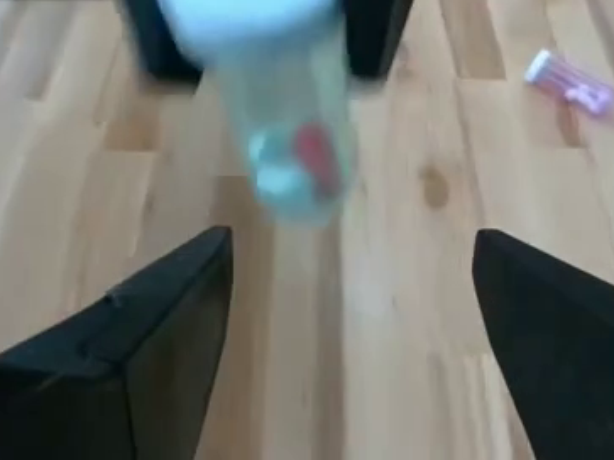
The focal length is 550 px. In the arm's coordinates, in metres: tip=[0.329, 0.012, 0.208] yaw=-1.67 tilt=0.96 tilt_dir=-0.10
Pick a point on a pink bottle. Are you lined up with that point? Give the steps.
Pink bottle: at (553, 76)
Spot straight below the gripper: (333, 436)
Offset right in the picture ≈ 0.172 m
Offset up in the picture ≈ 0.246 m
Picture right, in the arm's axes = (cos(yaw), sin(yaw)) = (cos(-1.67), sin(-1.67)) = (-0.099, -0.995)
Picture up, in the arm's axes = (-sin(yaw), cos(yaw)) = (0.995, -0.099)
Move = offset right * picture right + offset up * picture up = 0.172 * (-0.099, -0.995) + 0.246 * (0.995, -0.099) = (0.228, -0.195) m
Target = tip + move = (0.329, 0.012) + (0.228, -0.195) = (0.557, -0.183) m
Distance to move = sqrt(0.228^2 + (-0.195)^2) = 0.300 m
Lined up (within 0.02 m)? 0.300 >= 0.02, so no
